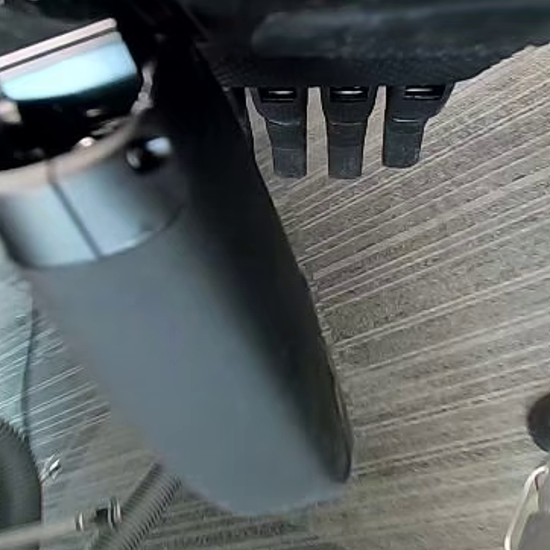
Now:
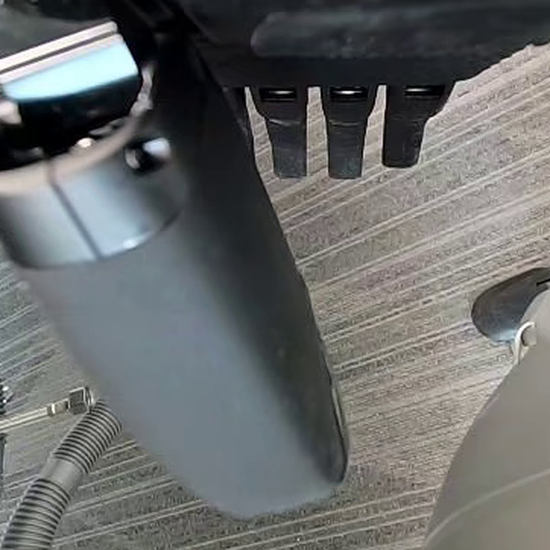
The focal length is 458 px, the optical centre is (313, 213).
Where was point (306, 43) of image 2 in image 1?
on the gripper
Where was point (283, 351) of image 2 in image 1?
on the gripper
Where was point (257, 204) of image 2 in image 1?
on the gripper
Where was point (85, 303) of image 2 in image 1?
on the gripper
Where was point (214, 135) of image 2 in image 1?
on the gripper
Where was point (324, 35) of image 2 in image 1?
on the gripper
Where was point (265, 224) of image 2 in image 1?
on the gripper
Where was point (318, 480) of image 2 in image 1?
on the gripper
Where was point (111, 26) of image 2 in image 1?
on the gripper
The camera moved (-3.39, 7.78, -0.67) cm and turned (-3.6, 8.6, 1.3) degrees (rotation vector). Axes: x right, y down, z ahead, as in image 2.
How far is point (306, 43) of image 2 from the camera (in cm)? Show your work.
Match in image 1: it moves with the camera, so can't triangulate
Depth by eye ≈ 6.3 cm
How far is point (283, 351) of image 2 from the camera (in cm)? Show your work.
Match in image 1: it moves with the camera, so can't triangulate
Depth by eye ≈ 7.5 cm
